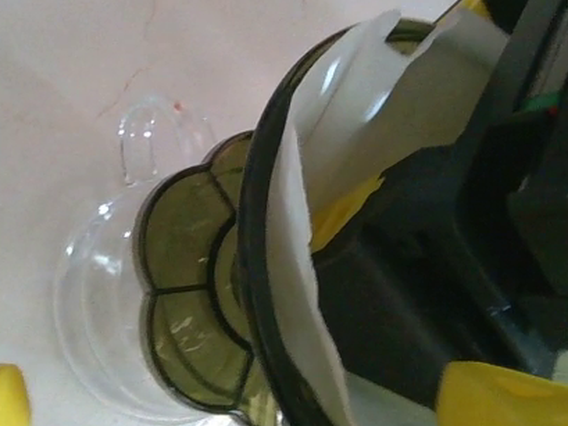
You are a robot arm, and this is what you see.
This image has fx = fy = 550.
Prompt: What is the remaining forward travel for the fingers to reach the filter near column 296, row 258? (in mm) Reply in plain English.
Response: 7 mm forward.

Prompt: For a straight-on approach to the filter near column 296, row 258, what lateral and vertical repositioning does the gripper need first? (in mm) Reply in plain English.
Response: 10 mm right and 22 mm up.

